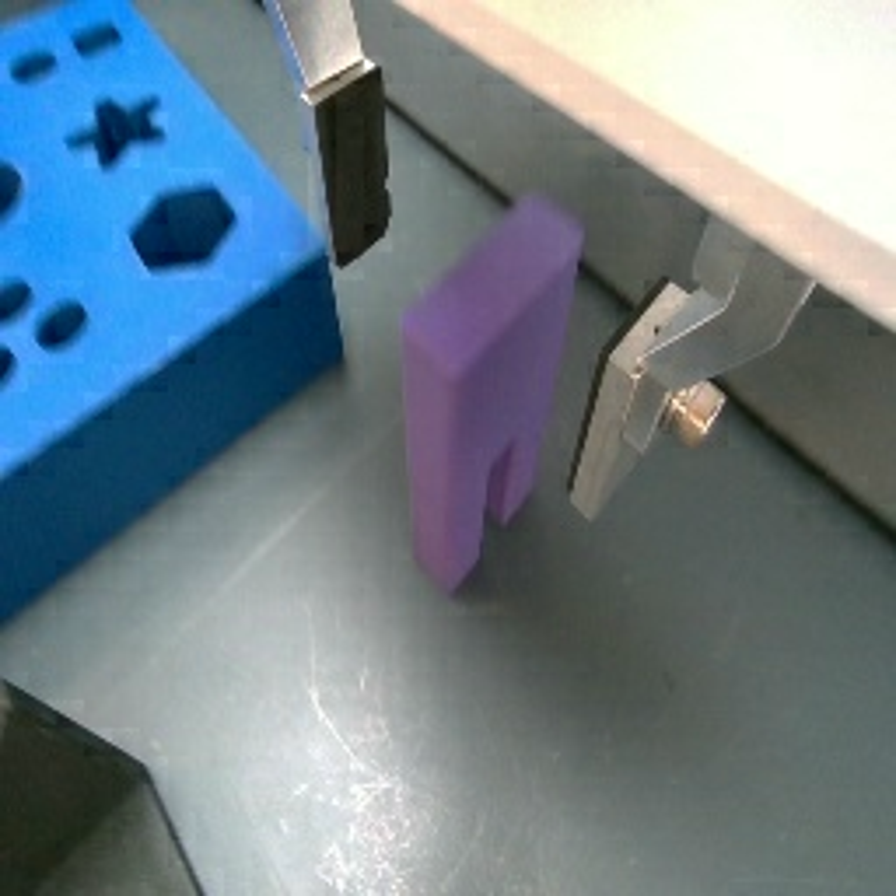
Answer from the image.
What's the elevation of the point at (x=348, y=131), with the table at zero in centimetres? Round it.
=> 12 cm.
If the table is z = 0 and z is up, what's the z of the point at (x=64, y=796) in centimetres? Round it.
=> 3 cm.
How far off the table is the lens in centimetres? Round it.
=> 20 cm.
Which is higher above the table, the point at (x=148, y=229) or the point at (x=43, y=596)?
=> The point at (x=148, y=229).
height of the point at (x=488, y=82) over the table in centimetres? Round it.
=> 3 cm.
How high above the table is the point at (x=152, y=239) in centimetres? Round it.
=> 4 cm.
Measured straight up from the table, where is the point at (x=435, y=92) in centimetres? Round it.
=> 2 cm.
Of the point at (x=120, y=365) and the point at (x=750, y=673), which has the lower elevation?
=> The point at (x=750, y=673).
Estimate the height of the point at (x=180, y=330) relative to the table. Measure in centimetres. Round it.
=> 5 cm.
